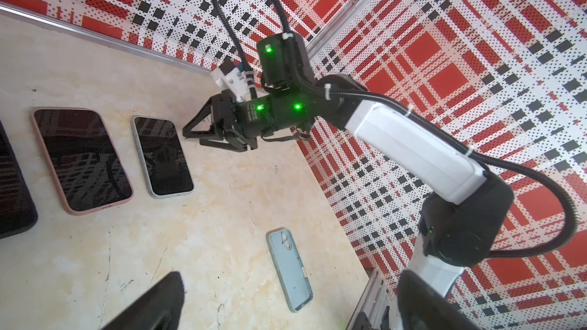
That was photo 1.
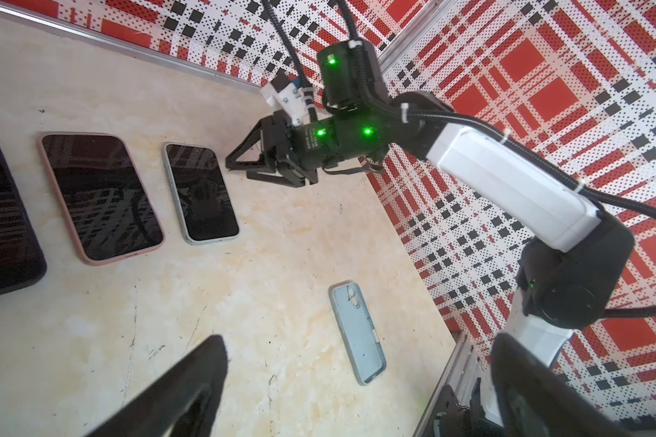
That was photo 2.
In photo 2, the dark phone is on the left.
